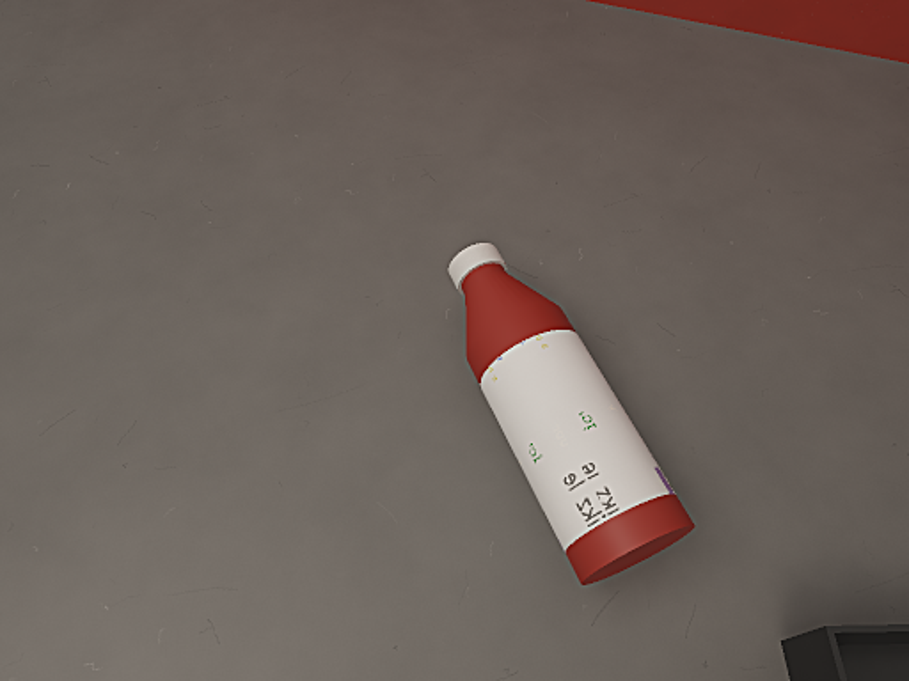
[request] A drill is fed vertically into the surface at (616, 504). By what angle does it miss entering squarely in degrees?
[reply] 13
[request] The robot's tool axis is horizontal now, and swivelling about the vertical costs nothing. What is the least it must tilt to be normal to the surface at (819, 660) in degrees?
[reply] 0
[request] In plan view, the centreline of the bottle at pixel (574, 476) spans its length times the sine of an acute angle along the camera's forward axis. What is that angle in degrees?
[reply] 66
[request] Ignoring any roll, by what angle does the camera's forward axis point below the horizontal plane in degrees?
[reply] 59
